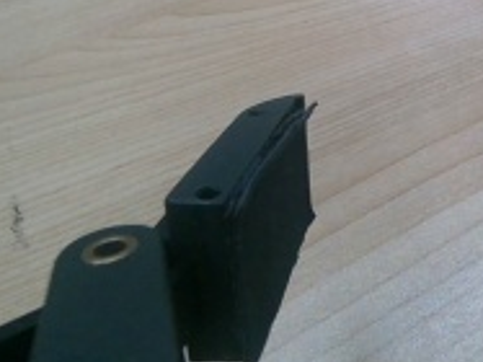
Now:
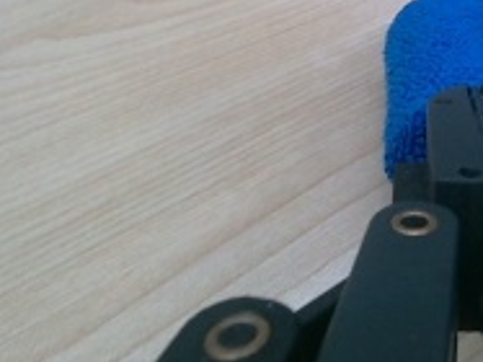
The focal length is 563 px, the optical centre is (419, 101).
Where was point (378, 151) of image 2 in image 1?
[468, 130]
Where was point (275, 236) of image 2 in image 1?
[377, 194]
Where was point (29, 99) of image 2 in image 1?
[163, 64]
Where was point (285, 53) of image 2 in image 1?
[384, 41]
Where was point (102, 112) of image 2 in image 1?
[225, 80]
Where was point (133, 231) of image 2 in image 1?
hidden
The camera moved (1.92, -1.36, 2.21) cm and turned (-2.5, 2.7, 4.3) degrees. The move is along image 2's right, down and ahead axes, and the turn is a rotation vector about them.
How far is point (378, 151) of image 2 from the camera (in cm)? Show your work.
In image 1: (468, 130)
Lens distortion: small
With the camera's turn undone = (468, 130) rotated by (2.5, -2.7, -4.3) degrees = (442, 103)
Disparity in x = 442 - 378 = 64 px
Pixels from centre = 442 - 419 = 23 px
Depth = (focal length * move right - pixels from centre * move ahead) / disparity = (563 * 1.92 - 23 * 2.21) / 64 = (1080.96 - 50.83) / 64 = 1030.13 / 64 = 16.1 cm
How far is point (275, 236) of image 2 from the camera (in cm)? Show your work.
In image 1: (377, 194)
Lens distortion: small
With the camera's turn undone = (377, 194) rotated by (2.5, -2.7, -4.3) degrees = (357, 173)
Disparity in x = 357 - 275 = 82 px
Pixels from centre = 357 - 419 = -62 px
Depth = (focal length * move right - pixels from centre * move ahead) / disparity = (563 * 1.92 - (-62) * 2.21) / 82 = (1080.96 - (-137.02)) / 82 = 1217.98 / 82 = 14.9 cm
